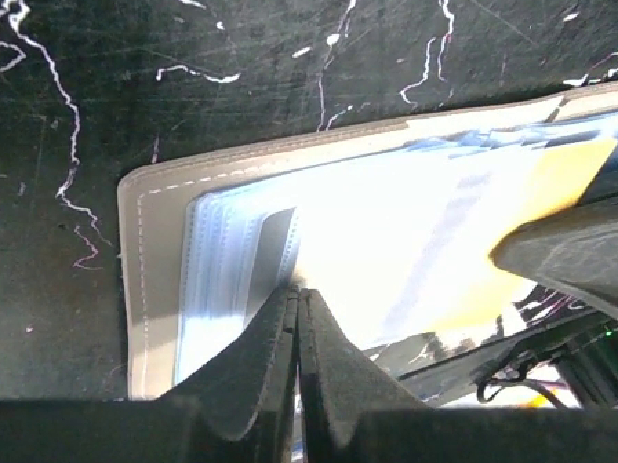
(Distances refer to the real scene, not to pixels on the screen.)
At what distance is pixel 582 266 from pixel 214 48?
129 mm

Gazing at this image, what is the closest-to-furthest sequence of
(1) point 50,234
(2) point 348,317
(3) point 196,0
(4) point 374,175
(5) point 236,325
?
1. (3) point 196,0
2. (1) point 50,234
3. (4) point 374,175
4. (5) point 236,325
5. (2) point 348,317

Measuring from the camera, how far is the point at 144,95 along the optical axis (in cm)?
8.7

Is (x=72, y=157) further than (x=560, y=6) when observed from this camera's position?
No

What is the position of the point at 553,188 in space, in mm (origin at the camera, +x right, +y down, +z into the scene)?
(68, -12, 165)

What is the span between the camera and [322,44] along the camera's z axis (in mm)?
94

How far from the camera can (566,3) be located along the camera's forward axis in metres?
0.113

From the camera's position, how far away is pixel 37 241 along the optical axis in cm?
10.4

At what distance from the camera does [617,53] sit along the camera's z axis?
0.451 feet

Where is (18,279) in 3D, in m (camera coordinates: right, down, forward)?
(-0.054, 0.009, 0.111)

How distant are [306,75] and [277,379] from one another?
0.049 metres

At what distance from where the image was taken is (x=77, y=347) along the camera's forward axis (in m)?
0.144

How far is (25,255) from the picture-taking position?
0.106 m

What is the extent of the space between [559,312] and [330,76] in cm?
34.7

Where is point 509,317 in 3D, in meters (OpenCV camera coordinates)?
(0.116, 0.050, 0.345)

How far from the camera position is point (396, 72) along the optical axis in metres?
0.108

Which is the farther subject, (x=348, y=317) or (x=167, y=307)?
(x=348, y=317)

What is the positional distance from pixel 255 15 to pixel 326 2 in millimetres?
11

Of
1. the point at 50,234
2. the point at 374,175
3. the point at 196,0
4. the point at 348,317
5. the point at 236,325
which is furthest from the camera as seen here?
the point at 348,317

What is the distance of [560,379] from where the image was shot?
1.648ft

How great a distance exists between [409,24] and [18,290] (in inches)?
3.42

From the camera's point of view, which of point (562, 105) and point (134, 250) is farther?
point (562, 105)
